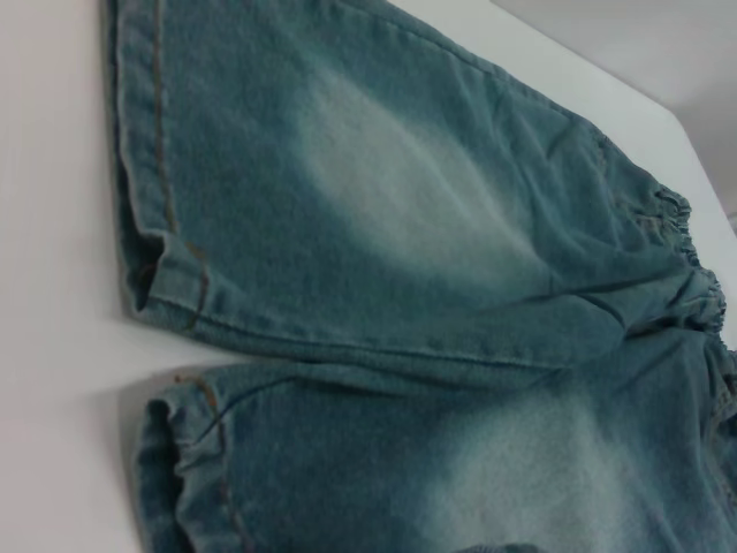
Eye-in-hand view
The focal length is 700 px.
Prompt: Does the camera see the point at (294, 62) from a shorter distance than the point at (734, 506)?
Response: Yes.

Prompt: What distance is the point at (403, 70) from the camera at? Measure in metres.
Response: Around 0.361 m.

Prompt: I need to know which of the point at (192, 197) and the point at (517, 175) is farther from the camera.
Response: The point at (517, 175).

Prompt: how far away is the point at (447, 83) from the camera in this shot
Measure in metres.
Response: Around 0.390 m.

